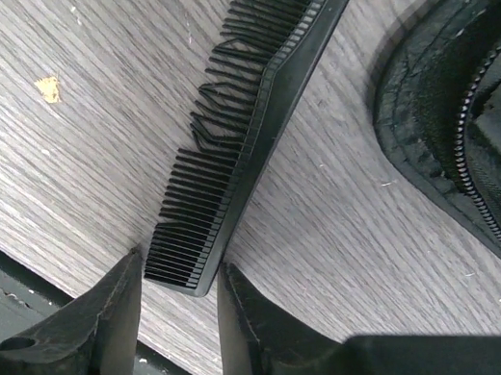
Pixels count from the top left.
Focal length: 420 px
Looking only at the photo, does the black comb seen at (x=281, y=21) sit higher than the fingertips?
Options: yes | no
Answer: yes
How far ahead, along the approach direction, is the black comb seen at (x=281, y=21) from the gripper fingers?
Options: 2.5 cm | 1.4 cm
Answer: 1.4 cm
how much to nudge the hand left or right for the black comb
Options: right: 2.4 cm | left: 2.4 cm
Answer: right: 2.4 cm
